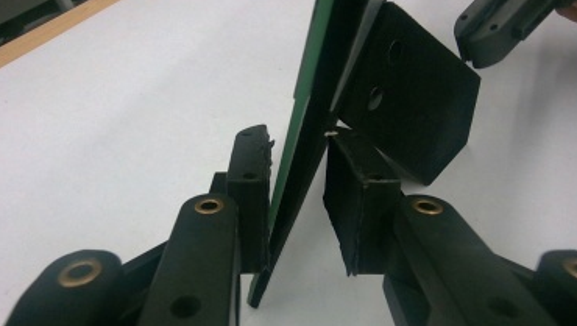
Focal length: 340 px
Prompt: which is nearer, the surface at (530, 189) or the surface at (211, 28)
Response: the surface at (530, 189)

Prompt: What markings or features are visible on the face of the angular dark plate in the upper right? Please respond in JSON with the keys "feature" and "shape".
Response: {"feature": "holes", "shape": "round"}

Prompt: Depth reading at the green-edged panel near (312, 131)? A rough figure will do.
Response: 8 cm

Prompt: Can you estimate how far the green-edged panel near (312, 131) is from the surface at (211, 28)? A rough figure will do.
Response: 30 cm

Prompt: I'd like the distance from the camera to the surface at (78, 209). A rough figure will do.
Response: 20 cm

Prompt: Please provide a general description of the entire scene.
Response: The photograph shows the black jaws of a gripper positioned on either side of a thin, upright panel with a green face or edge. An angular dark plate adjoins the panel on a pale, plain surface. Part of another dark mechanical device is visible in the upper right corner.

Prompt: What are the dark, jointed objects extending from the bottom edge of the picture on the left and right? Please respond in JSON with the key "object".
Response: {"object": "gripper fingers"}

